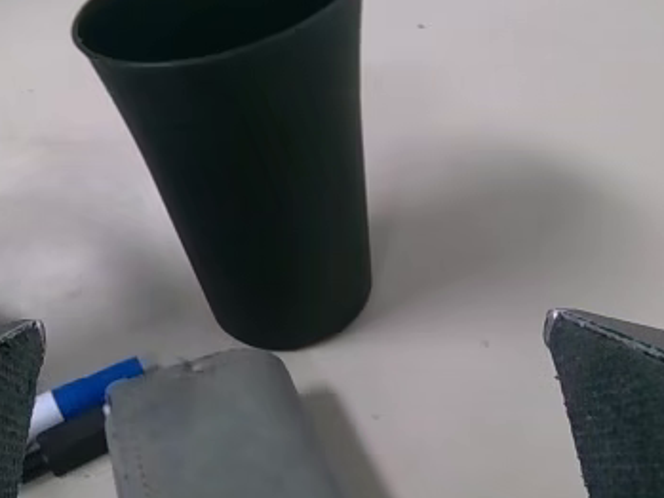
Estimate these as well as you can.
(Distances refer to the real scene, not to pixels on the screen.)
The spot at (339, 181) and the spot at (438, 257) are 0.07 m apart.
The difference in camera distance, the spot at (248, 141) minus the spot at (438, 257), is -0.08 m.
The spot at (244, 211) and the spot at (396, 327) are 0.07 m apart.
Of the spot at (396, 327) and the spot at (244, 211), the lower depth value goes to the spot at (244, 211).
